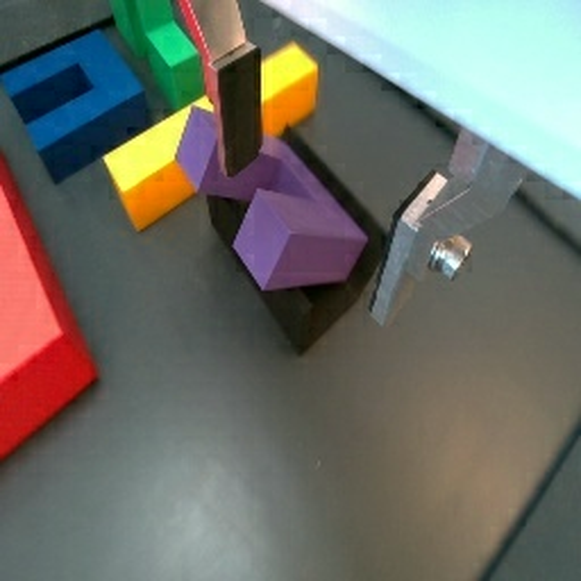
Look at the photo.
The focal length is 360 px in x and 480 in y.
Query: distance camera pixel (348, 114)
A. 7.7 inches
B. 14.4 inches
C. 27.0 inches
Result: B
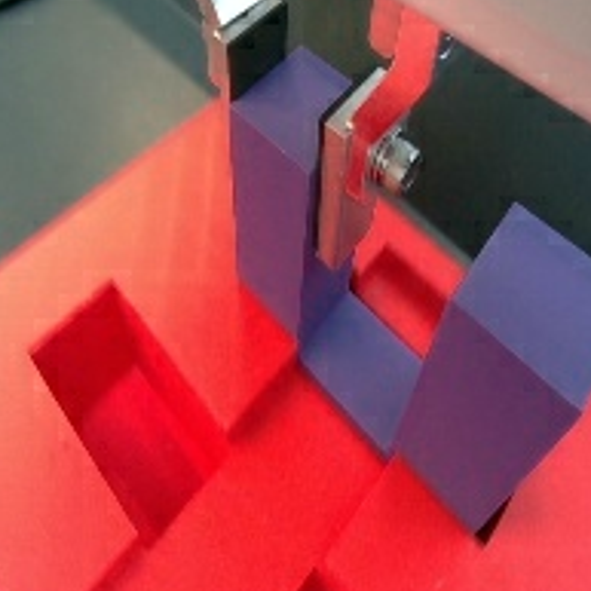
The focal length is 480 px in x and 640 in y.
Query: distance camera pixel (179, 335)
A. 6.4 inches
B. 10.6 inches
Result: A
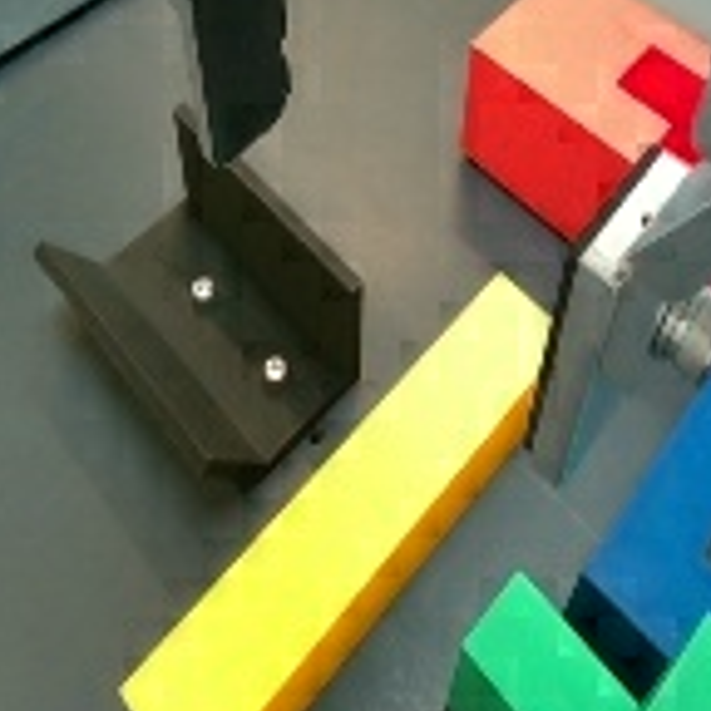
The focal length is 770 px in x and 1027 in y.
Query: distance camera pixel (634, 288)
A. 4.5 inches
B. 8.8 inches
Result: A
